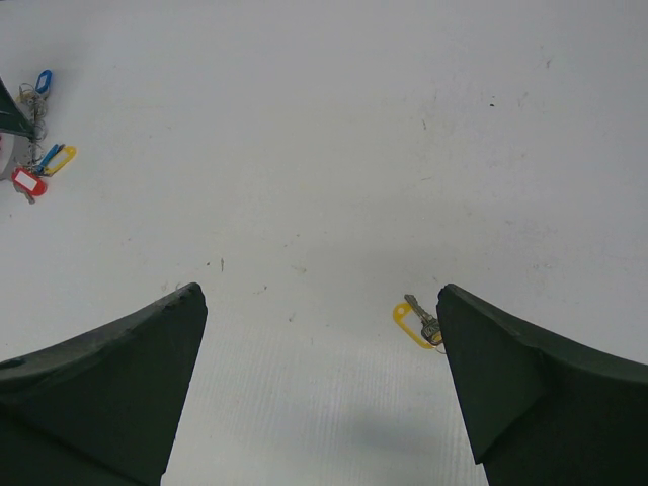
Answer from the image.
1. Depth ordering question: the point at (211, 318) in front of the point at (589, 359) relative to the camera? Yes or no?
no
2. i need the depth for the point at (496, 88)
427mm
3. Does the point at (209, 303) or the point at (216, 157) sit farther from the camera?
the point at (216, 157)
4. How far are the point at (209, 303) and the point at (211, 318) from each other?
16mm
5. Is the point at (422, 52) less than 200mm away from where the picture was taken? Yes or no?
no
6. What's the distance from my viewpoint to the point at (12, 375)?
63mm
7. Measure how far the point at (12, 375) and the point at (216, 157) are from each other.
434mm
